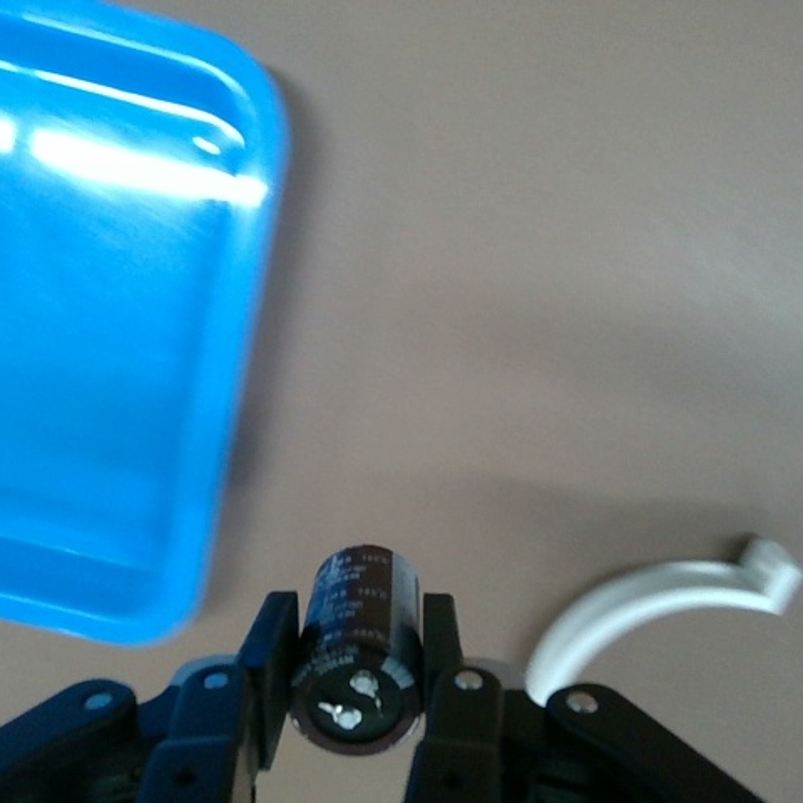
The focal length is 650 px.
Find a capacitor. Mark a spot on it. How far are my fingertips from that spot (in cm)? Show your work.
Where the fingertips would meet: at (357, 653), depth ≈ 16.4 cm
Capacitor: at (357, 698), depth ≈ 13.4 cm
Ahead = object depth - fingertip depth = 13.4 - 16.4 = -3.0 cm
Right of the fingertips ≈ 0.2 cm
Down from the fingertips ≈ -0.2 cm
Total distance = sqrt(ahead^2 + right^2 + down^2) = sqrt((-3.0)^2 + 0.2^2 + (-0.2)^2) = 3.0 cm
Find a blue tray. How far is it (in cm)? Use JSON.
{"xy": [71, 163], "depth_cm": 27.3}
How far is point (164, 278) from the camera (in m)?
0.284
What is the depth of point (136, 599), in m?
0.302
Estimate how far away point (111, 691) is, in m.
0.112
